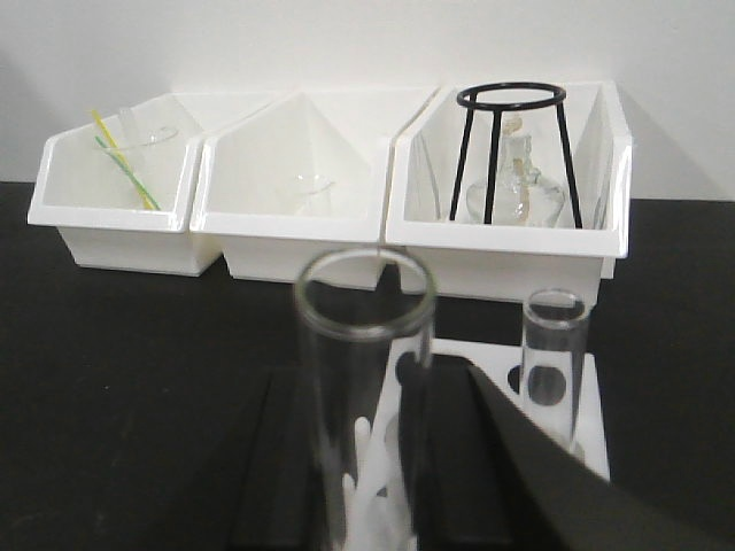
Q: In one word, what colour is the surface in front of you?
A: Black
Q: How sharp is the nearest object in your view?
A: Blurry and out of focus
Q: Point 567,224 is less than 300 mm from camera, true? (Y/N)
A: N
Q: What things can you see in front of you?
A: White bins, clear tubes, a white rack, a black ring stand, glassware, and yellow and green sticks
